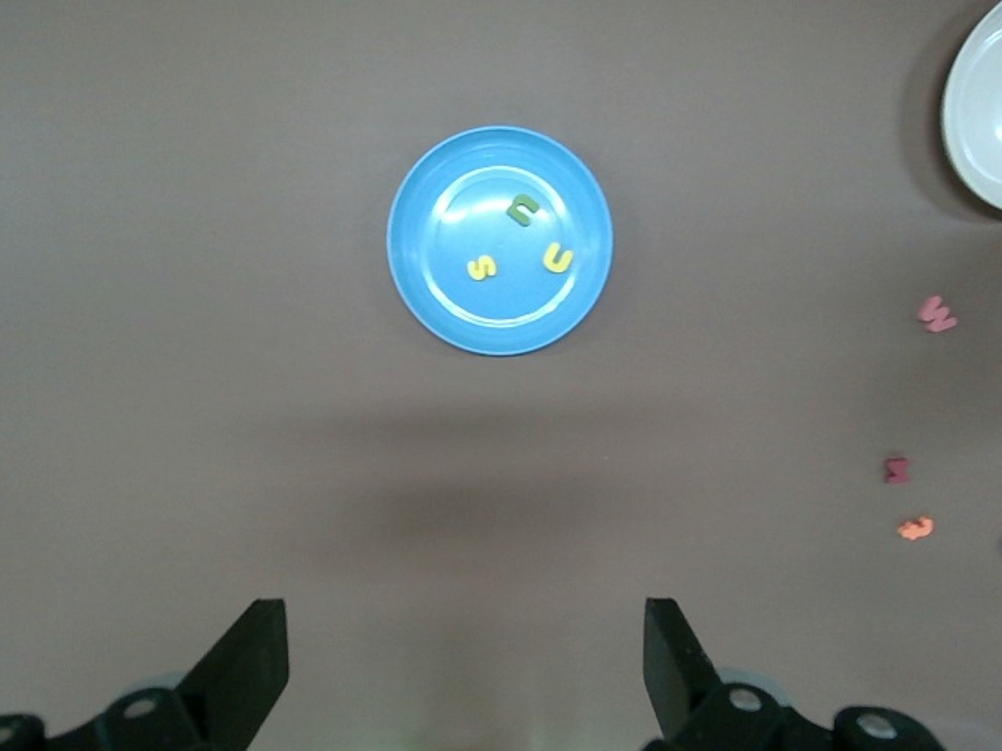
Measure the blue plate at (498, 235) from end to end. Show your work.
Physical size ≈ 19.7 cm
Edges: (499, 127), (499, 354)
Size in pixels = 354 - 127 = 227 px
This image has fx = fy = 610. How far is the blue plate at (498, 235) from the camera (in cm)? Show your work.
Distance = focal length · physical size / size in pixels = 610 · 19.7 / 227 = 52.9 cm
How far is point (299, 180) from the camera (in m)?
0.541
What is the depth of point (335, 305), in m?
0.562
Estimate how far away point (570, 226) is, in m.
0.547
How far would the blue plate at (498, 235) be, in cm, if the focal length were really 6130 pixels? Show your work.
Distance = focal length · physical size / size in pixels = 6130 · 19.7 / 227 = 532.0 cm
